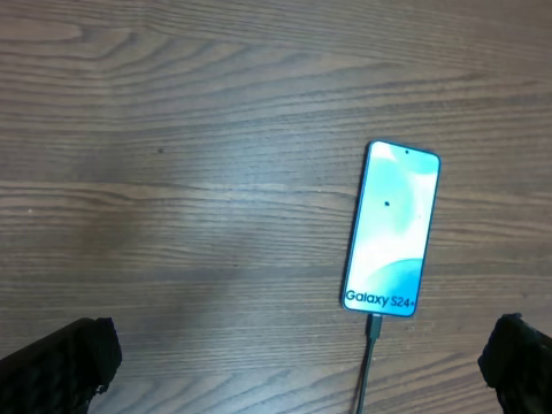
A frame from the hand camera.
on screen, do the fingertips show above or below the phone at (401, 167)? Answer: The fingertips appear below the phone at (401, 167) in the picture.
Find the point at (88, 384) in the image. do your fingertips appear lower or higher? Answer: In the image, the fingertips appear higher than the point at (88, 384).
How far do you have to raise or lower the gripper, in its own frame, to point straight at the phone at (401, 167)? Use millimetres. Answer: It's 46 millimetres down in the gripper's frame.
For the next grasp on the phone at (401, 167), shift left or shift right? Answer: Pretty sure it's right.
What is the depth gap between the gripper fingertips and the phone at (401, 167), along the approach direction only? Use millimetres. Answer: That'd be 257 millimetres.
